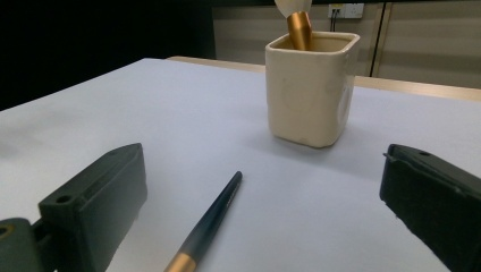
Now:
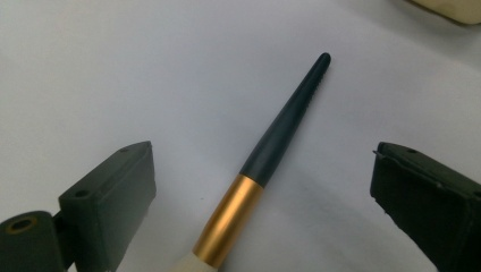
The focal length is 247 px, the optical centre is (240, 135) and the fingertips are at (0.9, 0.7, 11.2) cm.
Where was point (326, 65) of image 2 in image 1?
[239, 178]
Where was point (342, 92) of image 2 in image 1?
[252, 193]
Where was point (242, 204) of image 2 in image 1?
out of view
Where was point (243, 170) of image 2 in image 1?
[181, 250]
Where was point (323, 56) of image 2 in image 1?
[237, 173]
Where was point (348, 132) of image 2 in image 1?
[260, 217]
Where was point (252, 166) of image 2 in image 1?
[187, 246]
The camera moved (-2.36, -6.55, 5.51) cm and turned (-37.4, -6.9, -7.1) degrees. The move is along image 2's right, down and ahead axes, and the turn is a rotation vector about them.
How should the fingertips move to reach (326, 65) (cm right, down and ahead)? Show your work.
In image 1: (239, 178)
Lens distortion: small
Corrected for the turn = (239, 178) rotated by (37.4, 6.9, 7.1) degrees = (277, 8)
Disparity in y = 8 − 65 = -57 px
Pixels from centre = 8 − 135 = -127 px
Depth = (focal length × move down − pixels from centre × move ahead) / disparity = (247 × (-6.55) − (-127) × 5.51) / (-57) = (-1617.85 − (-699.77)) / (-57) = -918.08 / (-57) = 16.1 cm
Right of the camera = (x − centre x) × depth / focal length = (326 − 240) × 16.1 / 247 = 5.6 cm
Down from the camera = (y − centre y) × depth / focal length = (65 − 135) × 16.1 / 247 = -4.6 cm
Offset = (right, down, depth) − fingertips = (5.6, -4.6, 16.1) − (0.9, 0.7, 11.2) = (4.7, -5.3, 4.9) cm
Between the fingers? no
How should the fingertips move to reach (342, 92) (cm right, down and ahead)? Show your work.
In image 1: (252, 193)
Lens distortion: small
Corrected for the turn = (252, 193) rotated by (37.4, 6.9, 7.1) degrees = (288, 27)
Disparity in y = 27 − 92 = -65 px
Pixels from centre = 27 − 135 = -108 px
Depth = (focal length × move down − pixels from centre × move ahead) / disparity = (247 × (-6.55) − (-108) × 5.51) / (-65) = (-1617.85 − (-595.08)) / (-65) = -1022.77 / (-65) = 15.7 cm
Right of the camera = (x − centre x) × depth / focal length = (342 − 240) × 15.7 / 247 = 6.5 cm
Down from the camera = (y − centre y) × depth / focal length = (92 − 135) × 15.7 / 247 = -2.7 cm
Offset = (right, down, depth) − fingertips = (6.5, -2.7, 15.7) − (0.9, 0.7, 11.2) = (5.6, -3.4, 4.5) cm
Between the fingers? no
